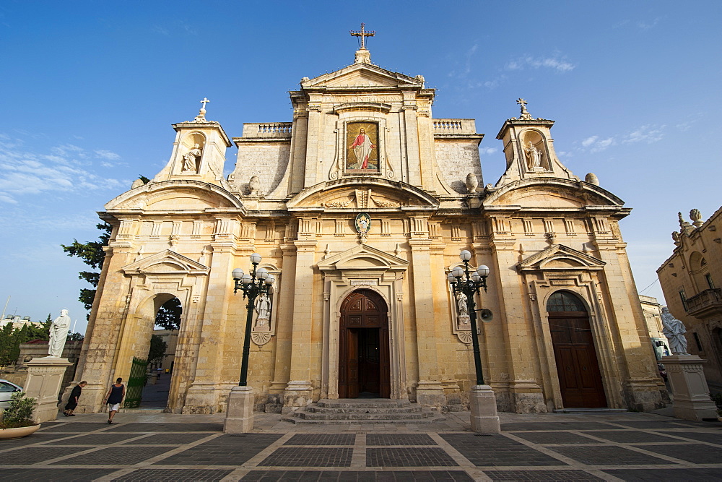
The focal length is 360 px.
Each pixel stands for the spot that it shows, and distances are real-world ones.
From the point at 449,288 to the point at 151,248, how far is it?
1350 centimetres

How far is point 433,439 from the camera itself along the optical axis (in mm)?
9000

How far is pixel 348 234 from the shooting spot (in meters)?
16.2

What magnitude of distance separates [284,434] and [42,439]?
20.2 ft

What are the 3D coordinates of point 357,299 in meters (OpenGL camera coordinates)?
(-0.14, -2.51, -15.27)

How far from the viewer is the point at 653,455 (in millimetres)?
7328

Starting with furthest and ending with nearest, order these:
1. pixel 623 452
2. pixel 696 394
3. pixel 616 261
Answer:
pixel 616 261 > pixel 696 394 > pixel 623 452

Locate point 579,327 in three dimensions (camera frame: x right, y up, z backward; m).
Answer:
(9.27, -3.68, -15.12)

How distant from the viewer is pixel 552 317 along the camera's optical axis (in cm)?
1515

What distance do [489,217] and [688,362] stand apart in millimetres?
8434

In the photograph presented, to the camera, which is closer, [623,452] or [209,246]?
[623,452]

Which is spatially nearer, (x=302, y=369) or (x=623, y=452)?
(x=623, y=452)

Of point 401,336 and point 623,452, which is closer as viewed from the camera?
point 623,452

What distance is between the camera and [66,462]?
6984 mm

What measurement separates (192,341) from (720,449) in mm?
16309

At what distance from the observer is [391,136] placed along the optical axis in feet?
60.0

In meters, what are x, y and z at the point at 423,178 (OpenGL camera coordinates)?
(3.06, 3.04, -17.44)

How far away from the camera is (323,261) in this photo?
15344mm

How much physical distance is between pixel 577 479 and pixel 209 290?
45.3 feet

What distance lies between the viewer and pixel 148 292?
15578 millimetres

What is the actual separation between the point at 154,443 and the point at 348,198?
11.5 metres

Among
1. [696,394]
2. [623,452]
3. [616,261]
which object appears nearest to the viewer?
[623,452]

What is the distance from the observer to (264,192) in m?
18.5
